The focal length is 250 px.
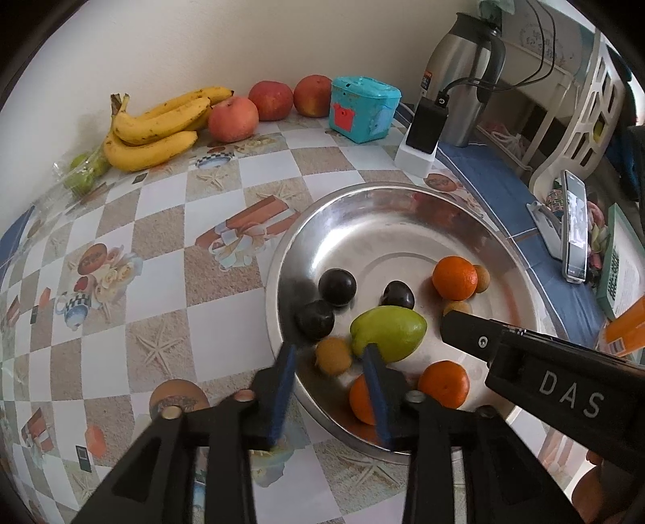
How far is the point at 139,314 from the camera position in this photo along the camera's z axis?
169 millimetres

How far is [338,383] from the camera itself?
0.522 ft

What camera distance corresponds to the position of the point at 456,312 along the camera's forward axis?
121 millimetres

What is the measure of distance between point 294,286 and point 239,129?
24.6cm

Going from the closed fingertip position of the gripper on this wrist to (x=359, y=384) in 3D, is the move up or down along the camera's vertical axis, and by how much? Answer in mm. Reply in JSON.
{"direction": "down", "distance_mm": 27}

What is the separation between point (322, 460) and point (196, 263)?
0.187m

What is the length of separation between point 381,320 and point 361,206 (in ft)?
0.374

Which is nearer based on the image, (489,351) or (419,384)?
(489,351)

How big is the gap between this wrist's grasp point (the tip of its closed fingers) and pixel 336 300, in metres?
0.055

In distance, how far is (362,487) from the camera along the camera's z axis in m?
0.126

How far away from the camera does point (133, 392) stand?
5.41 inches

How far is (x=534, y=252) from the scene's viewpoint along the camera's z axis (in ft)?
0.827

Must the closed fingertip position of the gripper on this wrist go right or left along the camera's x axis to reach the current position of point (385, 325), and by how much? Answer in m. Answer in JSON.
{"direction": "right", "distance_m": 0.037}

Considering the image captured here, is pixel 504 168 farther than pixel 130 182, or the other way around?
pixel 504 168

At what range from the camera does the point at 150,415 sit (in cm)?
13.2

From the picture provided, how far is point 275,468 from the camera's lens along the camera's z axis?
0.129 metres

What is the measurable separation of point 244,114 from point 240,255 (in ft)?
0.688

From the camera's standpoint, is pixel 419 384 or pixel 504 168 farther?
pixel 504 168

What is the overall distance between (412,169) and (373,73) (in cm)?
29.2

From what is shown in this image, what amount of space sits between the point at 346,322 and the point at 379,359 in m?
0.084

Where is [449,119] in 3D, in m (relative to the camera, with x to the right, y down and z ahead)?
(0.222, -0.298, 0.334)

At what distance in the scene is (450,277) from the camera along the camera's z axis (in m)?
0.179

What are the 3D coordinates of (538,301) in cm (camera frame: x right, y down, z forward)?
(24.8, 2.1, 21.1)

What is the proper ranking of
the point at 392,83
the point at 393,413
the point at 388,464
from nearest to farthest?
the point at 393,413 → the point at 388,464 → the point at 392,83

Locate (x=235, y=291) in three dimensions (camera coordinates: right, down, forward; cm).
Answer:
(-7.3, 0.6, 18.9)

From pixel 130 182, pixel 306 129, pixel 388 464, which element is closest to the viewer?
pixel 388 464

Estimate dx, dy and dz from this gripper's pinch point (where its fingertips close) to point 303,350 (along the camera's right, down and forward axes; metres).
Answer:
(-0.015, 0.010, 0.029)
